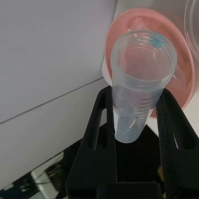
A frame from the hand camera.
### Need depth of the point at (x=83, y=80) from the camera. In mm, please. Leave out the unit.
443

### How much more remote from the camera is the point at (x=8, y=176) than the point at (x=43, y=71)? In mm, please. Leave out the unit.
209

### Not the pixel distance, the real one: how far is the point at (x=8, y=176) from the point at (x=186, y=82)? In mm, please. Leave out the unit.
537

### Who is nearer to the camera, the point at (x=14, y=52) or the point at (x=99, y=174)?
point at (x=99, y=174)

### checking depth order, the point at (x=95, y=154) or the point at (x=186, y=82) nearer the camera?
point at (x=95, y=154)

